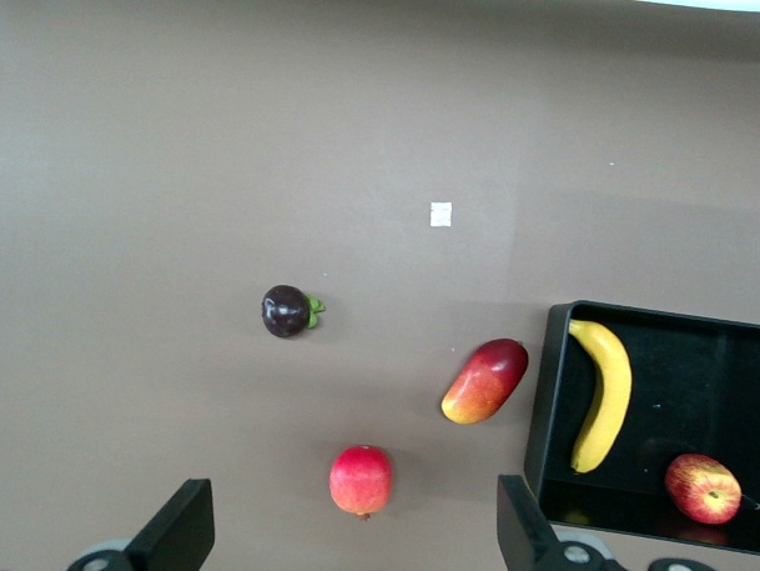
The straight-line distance between the gripper tips and the box at (549, 389) is 41.8 cm.
